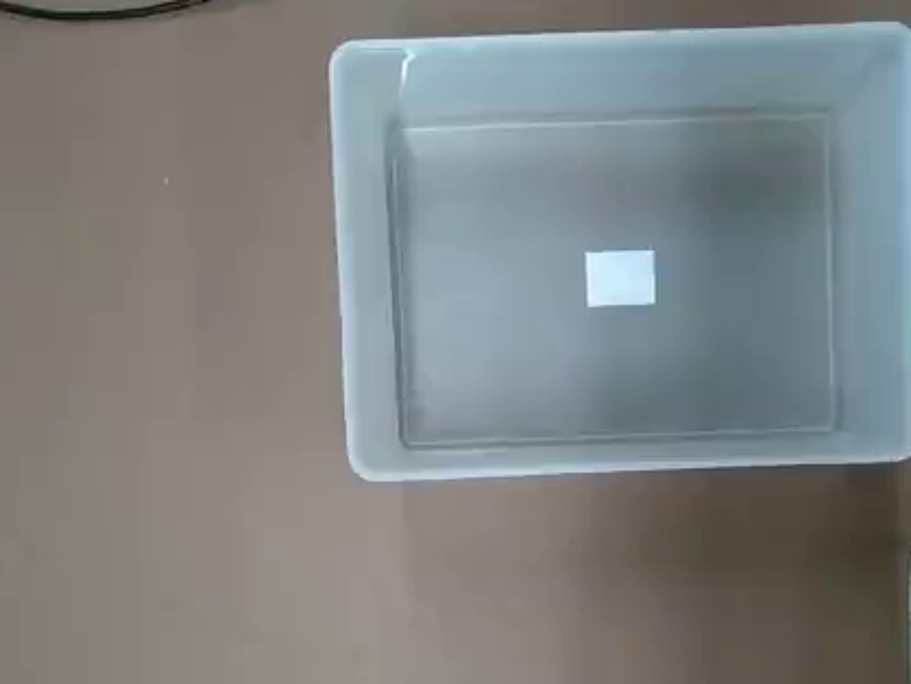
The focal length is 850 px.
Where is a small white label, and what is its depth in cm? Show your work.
Position in the image: (617, 275)
Edges: (587, 278), (654, 278)
Apparent size = 654 - 587 = 67 px
Actual size ~ 4.5 cm
Distance = focal length * actual size / apparent size = 850 * 4.5 / 67 = 57.1 cm
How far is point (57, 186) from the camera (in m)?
0.558
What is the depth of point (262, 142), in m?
0.556
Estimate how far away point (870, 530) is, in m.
0.575
